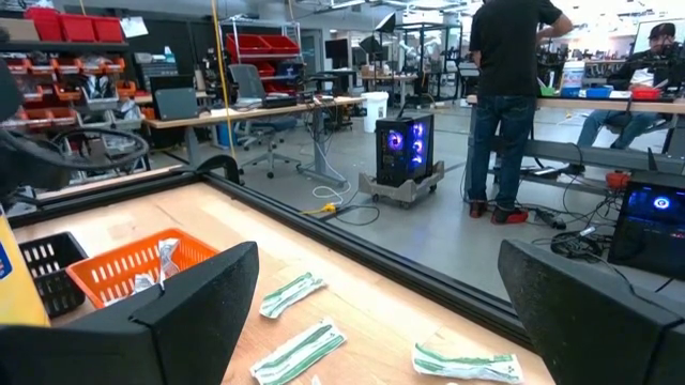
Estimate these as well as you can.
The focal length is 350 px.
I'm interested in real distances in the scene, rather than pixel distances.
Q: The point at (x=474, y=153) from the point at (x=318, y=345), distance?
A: It comes to 6.2 feet.
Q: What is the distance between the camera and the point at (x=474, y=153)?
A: Looks like 6.5 feet.
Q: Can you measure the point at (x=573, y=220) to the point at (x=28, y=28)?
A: I'd say 9.8 feet.
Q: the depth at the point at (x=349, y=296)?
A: Looks like 1.2 feet.
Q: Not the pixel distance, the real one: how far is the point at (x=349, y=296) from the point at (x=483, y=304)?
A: 0.4 feet
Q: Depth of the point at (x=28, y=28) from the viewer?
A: Depth: 5.3 feet.
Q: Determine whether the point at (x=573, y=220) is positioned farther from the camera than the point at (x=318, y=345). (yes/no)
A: yes
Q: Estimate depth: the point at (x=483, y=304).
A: Roughly 1.1 feet.
